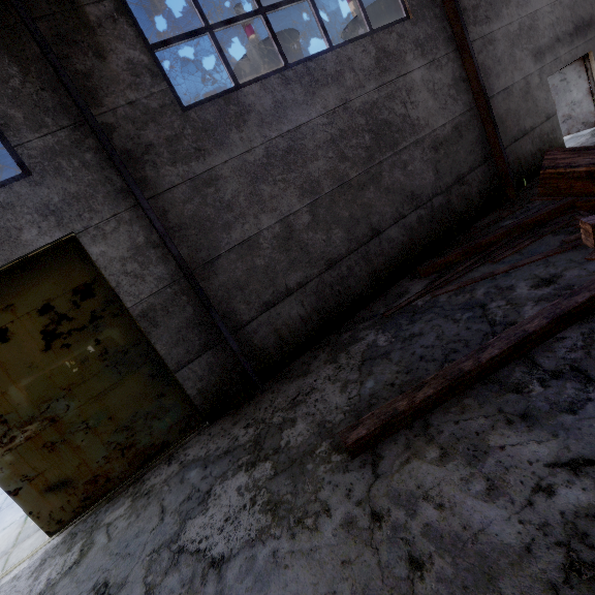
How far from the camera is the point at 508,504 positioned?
275 cm

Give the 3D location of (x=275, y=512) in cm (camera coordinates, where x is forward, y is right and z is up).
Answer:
(370, -25, -236)

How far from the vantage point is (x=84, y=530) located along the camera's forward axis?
502 cm

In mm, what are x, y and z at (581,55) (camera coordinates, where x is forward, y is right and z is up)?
(9641, 8197, 7030)

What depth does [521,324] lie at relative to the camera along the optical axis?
412 centimetres

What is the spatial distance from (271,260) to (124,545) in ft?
15.3

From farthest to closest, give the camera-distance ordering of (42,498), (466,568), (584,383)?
(42,498), (584,383), (466,568)

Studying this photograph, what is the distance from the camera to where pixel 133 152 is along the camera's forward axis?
502 centimetres

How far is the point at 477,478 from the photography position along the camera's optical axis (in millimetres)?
3030

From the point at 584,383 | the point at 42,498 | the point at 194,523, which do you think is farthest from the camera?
the point at 42,498

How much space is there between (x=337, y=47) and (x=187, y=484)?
8185 mm

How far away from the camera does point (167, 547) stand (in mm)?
3973

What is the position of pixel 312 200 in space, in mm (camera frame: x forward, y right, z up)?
(6405, 286, 1894)

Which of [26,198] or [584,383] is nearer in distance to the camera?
[584,383]

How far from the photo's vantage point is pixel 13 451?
4903mm

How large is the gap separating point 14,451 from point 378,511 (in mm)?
5308

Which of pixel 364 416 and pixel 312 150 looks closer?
pixel 364 416

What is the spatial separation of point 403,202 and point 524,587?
6.51m

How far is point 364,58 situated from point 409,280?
184 inches

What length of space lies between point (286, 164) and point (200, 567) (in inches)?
235

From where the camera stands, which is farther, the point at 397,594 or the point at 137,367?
the point at 137,367

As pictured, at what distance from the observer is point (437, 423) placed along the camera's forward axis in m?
3.74

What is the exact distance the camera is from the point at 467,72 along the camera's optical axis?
7.81 metres
